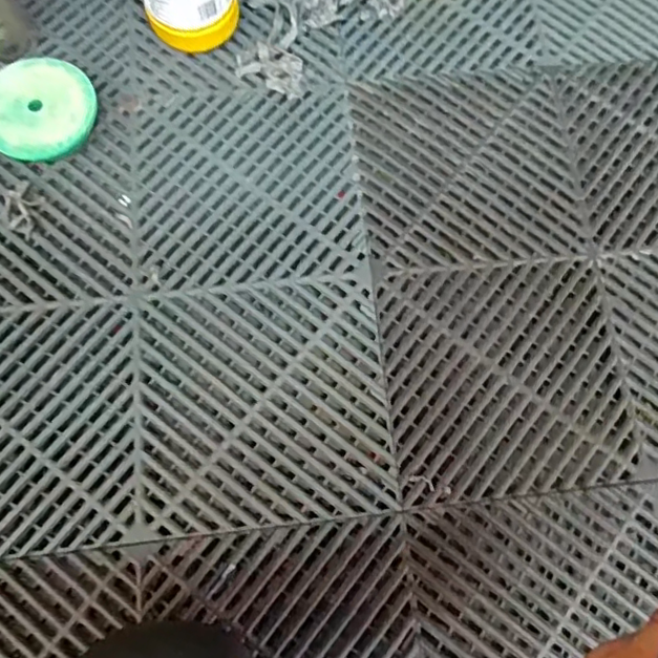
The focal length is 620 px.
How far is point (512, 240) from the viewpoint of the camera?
54.8 cm

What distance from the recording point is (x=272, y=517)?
0.48m

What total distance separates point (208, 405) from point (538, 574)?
292 millimetres

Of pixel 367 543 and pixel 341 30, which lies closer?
pixel 367 543

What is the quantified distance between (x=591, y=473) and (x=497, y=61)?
15.63 inches

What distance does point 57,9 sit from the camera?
0.63 meters

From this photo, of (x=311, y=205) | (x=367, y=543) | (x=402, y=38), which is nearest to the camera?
(x=367, y=543)

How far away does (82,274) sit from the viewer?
547 millimetres

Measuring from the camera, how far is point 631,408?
1.626 feet

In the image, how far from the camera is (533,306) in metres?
0.53

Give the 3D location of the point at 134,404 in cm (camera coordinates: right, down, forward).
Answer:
(-15.4, 6.1, 50.7)

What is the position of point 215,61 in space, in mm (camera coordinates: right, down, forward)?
(-105, -253, 610)

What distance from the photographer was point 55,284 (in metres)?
0.54

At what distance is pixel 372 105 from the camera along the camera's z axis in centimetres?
59.4

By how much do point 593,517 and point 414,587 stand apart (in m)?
0.15

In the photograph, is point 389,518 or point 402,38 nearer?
point 389,518

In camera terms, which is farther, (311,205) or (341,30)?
(341,30)

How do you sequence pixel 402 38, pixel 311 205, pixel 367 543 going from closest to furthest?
pixel 367 543
pixel 311 205
pixel 402 38

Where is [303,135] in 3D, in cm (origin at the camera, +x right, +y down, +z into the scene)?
(-2.2, -17.7, 58.5)

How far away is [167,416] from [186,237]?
156 mm

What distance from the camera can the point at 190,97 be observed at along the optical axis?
0.60m

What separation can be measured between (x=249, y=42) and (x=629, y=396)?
47.5cm

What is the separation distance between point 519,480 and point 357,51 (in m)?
0.43
